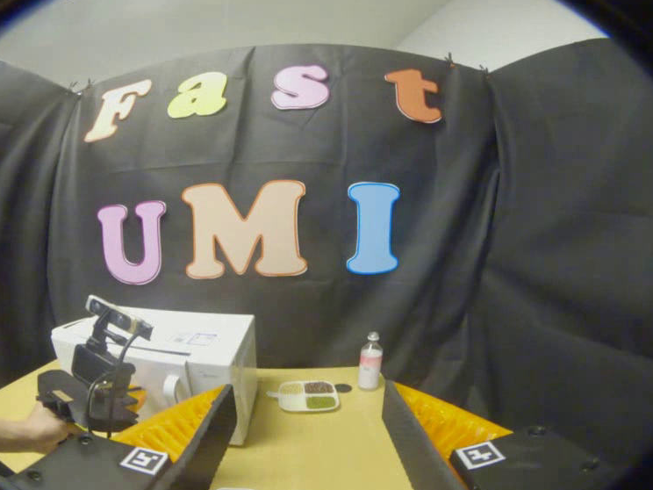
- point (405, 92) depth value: 33.2 inches
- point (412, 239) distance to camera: 33.7 inches
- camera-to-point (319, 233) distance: 32.6 inches
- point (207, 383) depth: 15.3 inches
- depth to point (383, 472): 13.7 inches
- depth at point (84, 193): 29.4 inches
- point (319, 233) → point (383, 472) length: 28.2 inches
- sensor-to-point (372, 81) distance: 33.4 inches
